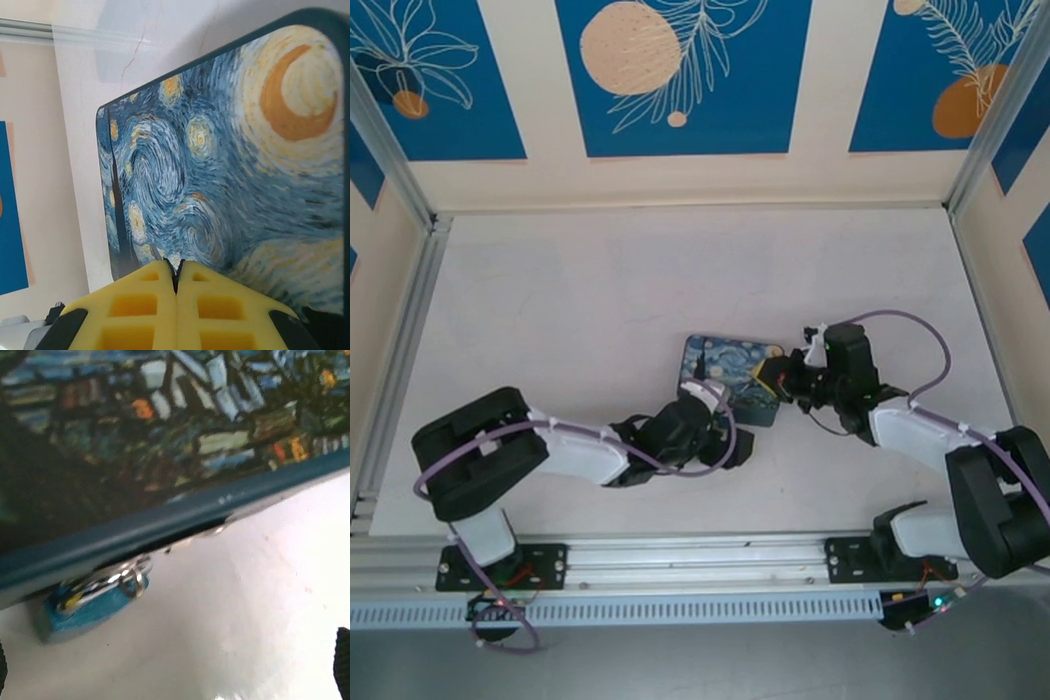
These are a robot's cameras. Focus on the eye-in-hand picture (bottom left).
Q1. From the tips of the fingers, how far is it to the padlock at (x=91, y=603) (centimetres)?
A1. About 2.4 cm.

